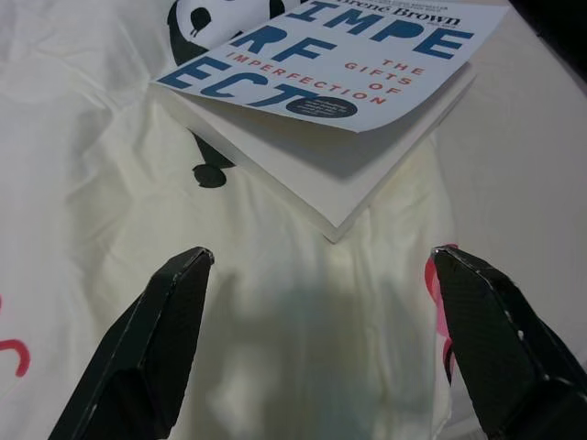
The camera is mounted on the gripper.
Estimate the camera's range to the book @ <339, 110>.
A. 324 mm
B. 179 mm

B

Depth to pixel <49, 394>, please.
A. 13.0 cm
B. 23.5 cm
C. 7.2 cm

A

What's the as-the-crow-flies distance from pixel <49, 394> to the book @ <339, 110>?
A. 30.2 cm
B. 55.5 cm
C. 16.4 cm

C

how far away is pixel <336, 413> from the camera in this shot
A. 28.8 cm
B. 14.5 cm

B

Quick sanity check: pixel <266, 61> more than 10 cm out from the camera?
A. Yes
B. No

A

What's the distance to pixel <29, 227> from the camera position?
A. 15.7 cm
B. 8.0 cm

A

